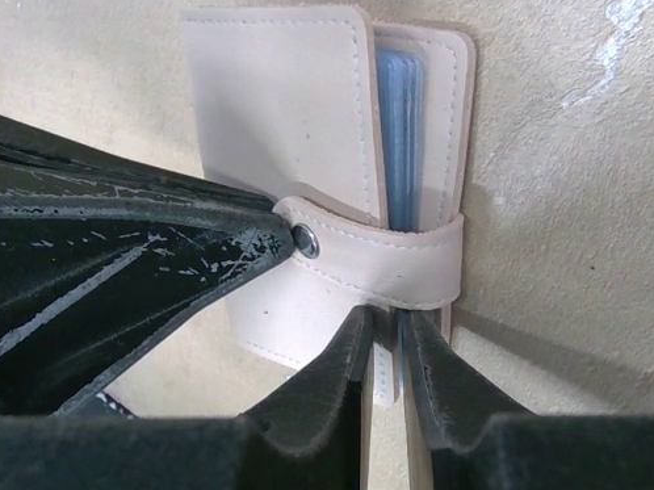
The along-axis distance from the fingertips to the small metal snap near <304, 235> works out to 1.4 centimetres.
Centering the tool tip on the small metal snap near <304, 235> calls for a sideways translation of 2.1 centimetres to the left.
I need to move sideways to line up with the wallet near <335, 91>, and the move is 1.1 centimetres to the left.
Moving straight along its axis, the tool tip reaches the level of the wallet near <335, 91> after 2.6 centimetres.
